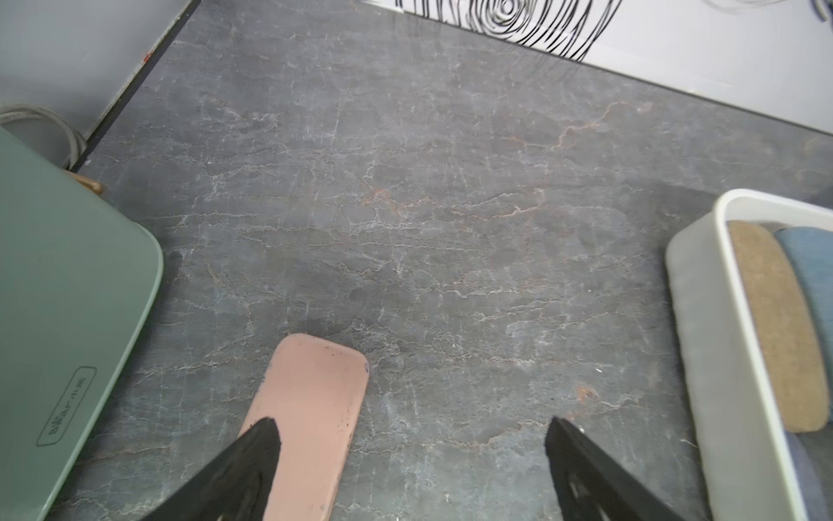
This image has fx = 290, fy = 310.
What's the camera's distance to the green toaster at [68, 315]?
(a) 16 cm
(b) 27 cm
a
left or right for the green toaster at [68, 315]
(a) right
(b) left
b
